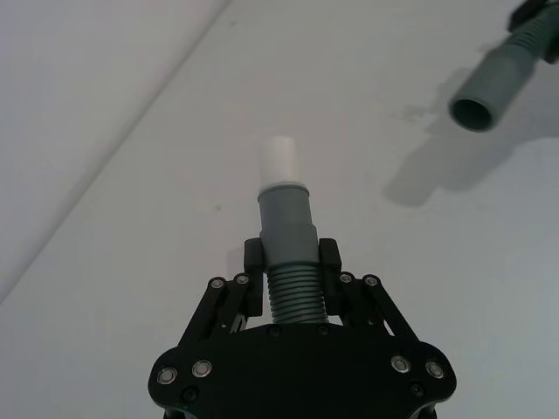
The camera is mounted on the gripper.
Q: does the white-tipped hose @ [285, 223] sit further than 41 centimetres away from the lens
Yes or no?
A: no
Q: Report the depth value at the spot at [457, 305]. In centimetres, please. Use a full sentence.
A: From the lens, the spot at [457, 305] is about 24.2 centimetres away.
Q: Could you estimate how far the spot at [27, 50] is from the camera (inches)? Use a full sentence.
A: Along the camera's viewing axis, the spot at [27, 50] is 11.9 inches out.
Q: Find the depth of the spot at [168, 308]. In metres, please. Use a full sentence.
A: Measured from the camera, the spot at [168, 308] is 0.289 metres away.
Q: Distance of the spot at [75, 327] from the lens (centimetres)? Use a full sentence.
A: The camera is separated from the spot at [75, 327] by 29.7 centimetres.
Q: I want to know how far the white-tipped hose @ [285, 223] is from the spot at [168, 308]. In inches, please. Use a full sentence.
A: Between the white-tipped hose @ [285, 223] and the spot at [168, 308], the distance is 6.8 inches.
